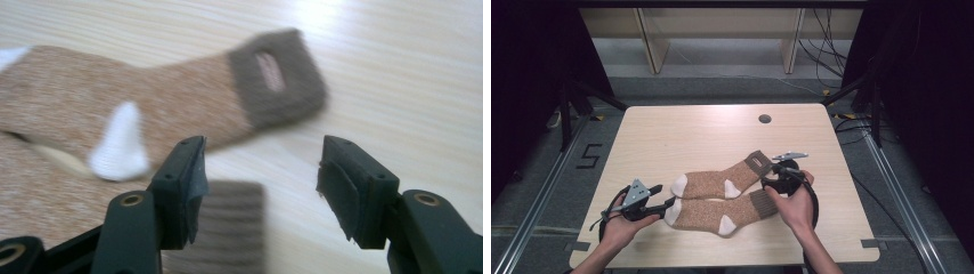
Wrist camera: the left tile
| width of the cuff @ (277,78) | 6.8 centimetres |
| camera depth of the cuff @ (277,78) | 20.8 centimetres |
